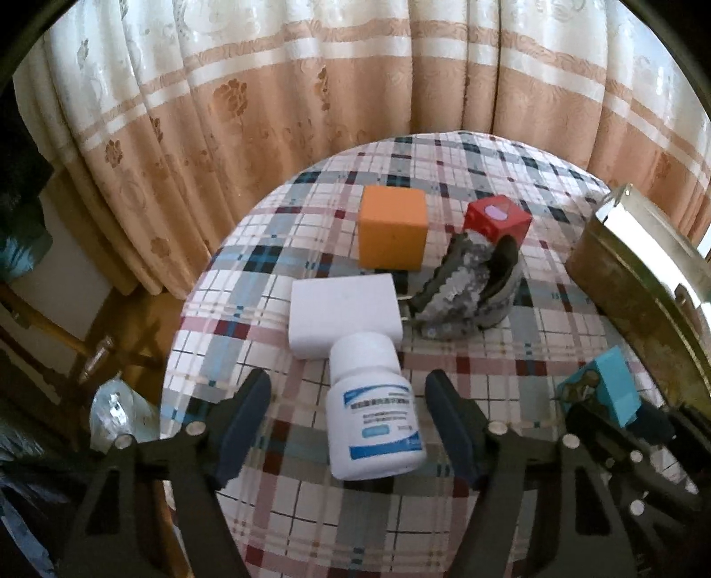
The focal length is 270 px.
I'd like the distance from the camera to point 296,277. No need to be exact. 0.16 metres.
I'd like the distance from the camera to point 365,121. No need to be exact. 0.41 metres.
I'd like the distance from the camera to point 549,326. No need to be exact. 0.13 metres.
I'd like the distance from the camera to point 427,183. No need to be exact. 0.22 metres.
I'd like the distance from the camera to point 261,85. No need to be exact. 0.37 metres.
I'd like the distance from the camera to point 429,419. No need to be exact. 0.11 metres.
